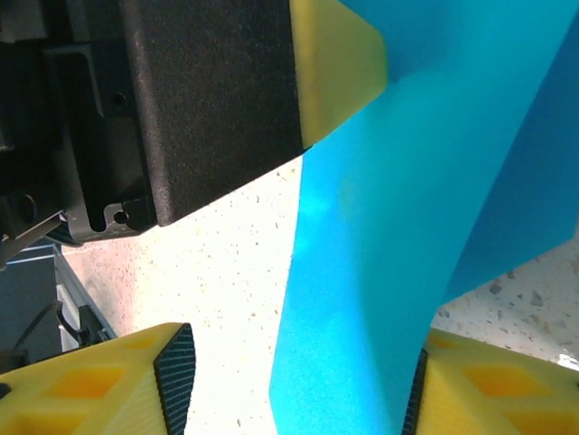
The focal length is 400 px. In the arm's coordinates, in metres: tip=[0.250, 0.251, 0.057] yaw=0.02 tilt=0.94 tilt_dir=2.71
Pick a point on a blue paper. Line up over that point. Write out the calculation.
Blue paper: at (474, 19)
Where the gripper would land: (409, 295)
Offset right in the image ≈ 0.019 m
Offset up in the image ≈ 0.077 m
Image right, in the arm's axes = (cos(yaw), sin(yaw)) = (cos(0.02), sin(0.02)) = (1.000, 0.020)
Image up, in the arm's axes = (-sin(yaw), cos(yaw)) = (-0.020, 1.000)
Move = offset right · image right + offset up · image up = 0.019 · (1.000, 0.020) + 0.077 · (-0.020, 1.000) = (0.017, 0.077) m
Goal = tip + move = (0.250, 0.251) + (0.017, 0.077) = (0.267, 0.328) m
Length of the move = √(0.017² + 0.077²) = 0.079 m
Lined up already (within 0.02 m)? 0.079 ≥ 0.02, so no
